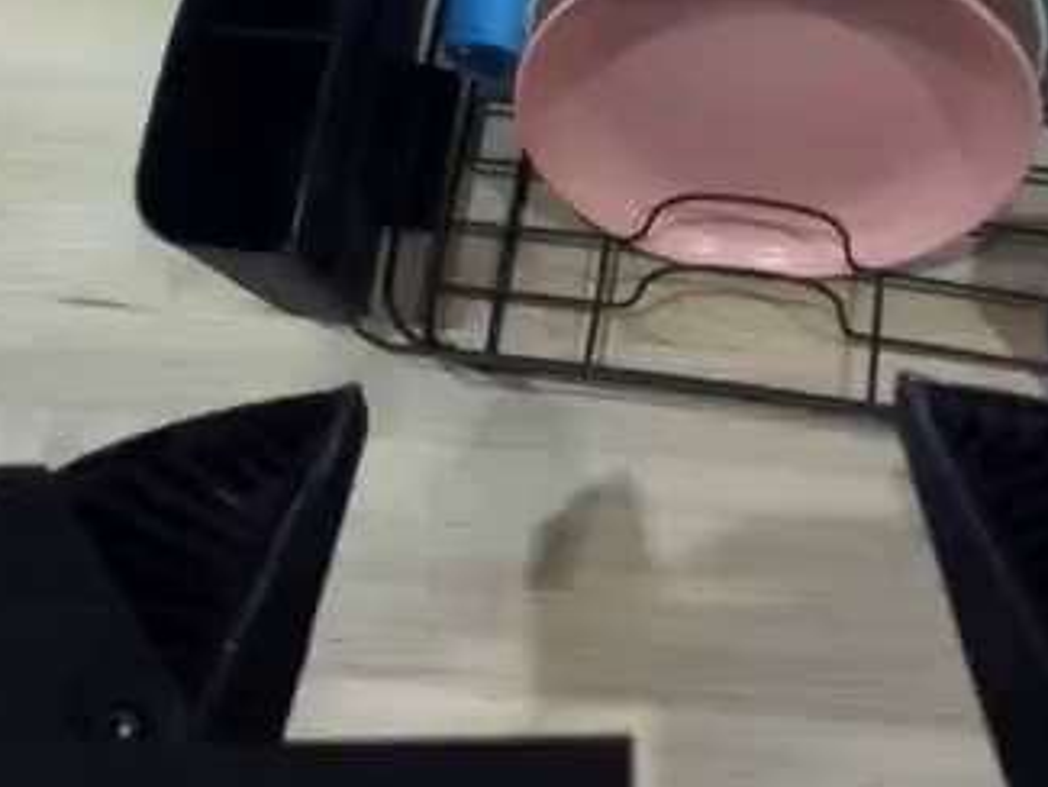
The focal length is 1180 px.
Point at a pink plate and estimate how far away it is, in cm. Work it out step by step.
Pixel: (769, 69)
Opposite edges: (521, 72), (1037, 131)
Size in pixels = sqrt((1037 - 521)^2 + (131 - 72)^2) = 519 px
Real size: about 17.0 cm
Distance from the camera = focal length * real size / size in pixels = 1180 * 17.0 / 519 = 38.7 cm
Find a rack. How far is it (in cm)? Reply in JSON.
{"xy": [530, 298], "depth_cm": 47.6}
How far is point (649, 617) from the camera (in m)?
0.445
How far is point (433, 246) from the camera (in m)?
0.468
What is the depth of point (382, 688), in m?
0.439
